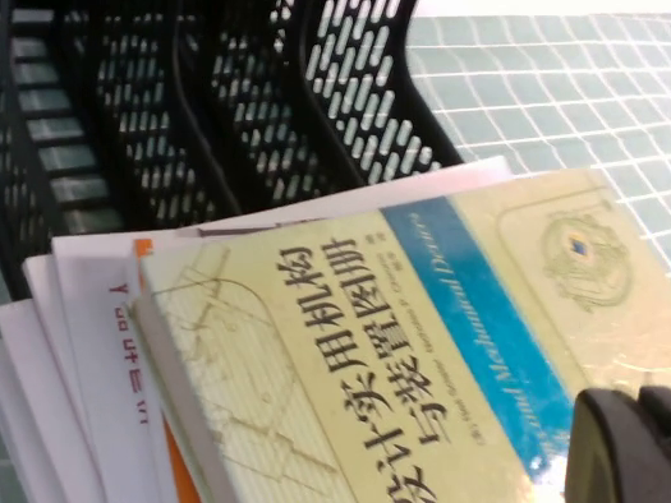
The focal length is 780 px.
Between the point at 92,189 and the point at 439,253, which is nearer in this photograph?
the point at 439,253

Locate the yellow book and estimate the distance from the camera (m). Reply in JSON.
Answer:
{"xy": [348, 355], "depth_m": 0.287}

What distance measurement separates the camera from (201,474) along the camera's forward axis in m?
0.27

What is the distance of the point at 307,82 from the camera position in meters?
0.48

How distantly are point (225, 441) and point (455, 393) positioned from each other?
0.09 m

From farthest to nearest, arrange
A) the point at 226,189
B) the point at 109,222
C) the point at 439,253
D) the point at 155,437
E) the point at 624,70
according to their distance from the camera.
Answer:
the point at 624,70 → the point at 109,222 → the point at 226,189 → the point at 439,253 → the point at 155,437

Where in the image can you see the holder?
(182, 74)

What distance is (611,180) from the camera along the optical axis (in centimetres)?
72.5

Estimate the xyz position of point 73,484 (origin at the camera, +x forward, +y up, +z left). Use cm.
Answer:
(28.6, -8.5, 9.5)

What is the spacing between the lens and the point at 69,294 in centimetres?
30.7

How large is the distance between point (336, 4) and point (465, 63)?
0.790ft

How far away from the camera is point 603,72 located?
84.2cm

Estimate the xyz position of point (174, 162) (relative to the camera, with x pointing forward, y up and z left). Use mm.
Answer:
(435, 50, 90)

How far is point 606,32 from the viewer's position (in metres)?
0.90

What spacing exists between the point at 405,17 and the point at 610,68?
43.7cm

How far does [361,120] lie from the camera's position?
1.761 ft

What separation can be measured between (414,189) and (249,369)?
0.18m

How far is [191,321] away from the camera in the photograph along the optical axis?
268 millimetres

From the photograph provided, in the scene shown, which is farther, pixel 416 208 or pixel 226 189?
pixel 226 189
